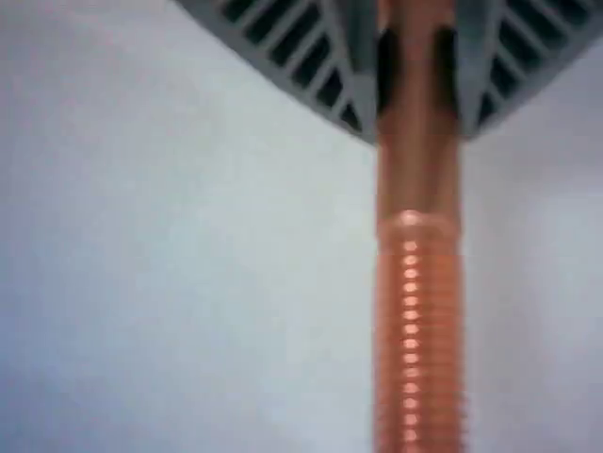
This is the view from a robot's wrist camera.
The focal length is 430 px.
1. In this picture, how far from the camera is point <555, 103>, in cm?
12.6 cm
